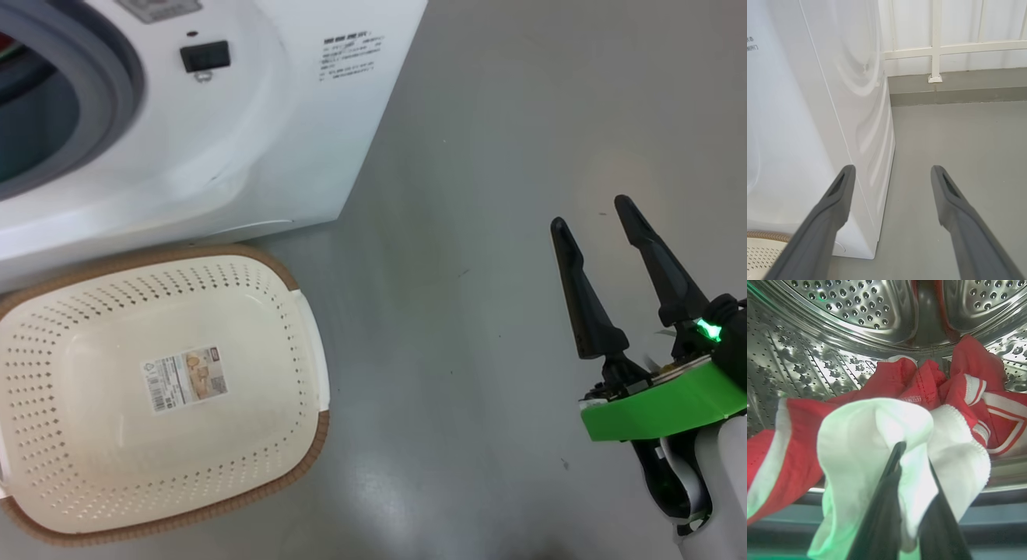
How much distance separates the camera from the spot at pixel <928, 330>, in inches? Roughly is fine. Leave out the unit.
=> 13
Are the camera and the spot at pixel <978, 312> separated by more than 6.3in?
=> Yes
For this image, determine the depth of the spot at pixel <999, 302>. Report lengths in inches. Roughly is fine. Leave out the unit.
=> 11
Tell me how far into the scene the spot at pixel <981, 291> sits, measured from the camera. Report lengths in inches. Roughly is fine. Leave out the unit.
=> 11
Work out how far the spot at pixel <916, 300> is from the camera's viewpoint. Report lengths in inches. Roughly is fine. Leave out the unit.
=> 12
